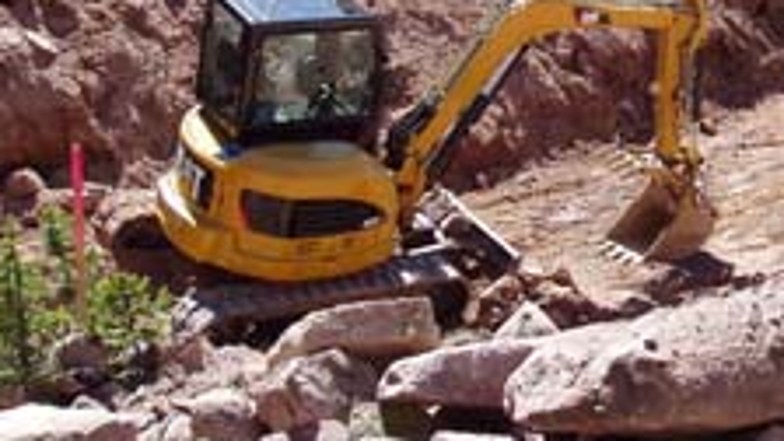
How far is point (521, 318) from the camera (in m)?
8.52
